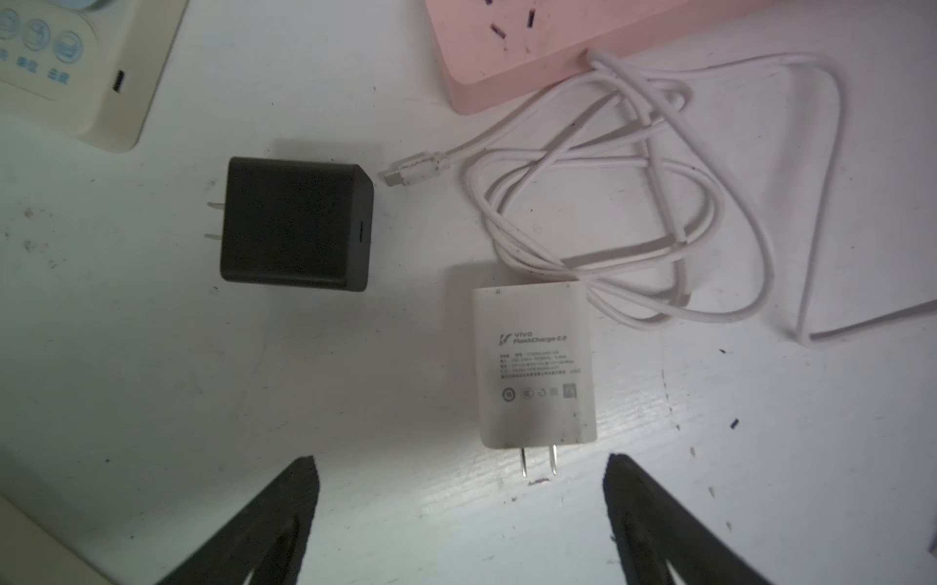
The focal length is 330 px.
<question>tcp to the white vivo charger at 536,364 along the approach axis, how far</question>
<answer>~40 millimetres</answer>
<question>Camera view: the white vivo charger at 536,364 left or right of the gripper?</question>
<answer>right</answer>
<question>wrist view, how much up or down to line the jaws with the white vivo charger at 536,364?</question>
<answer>up: 5 millimetres</answer>
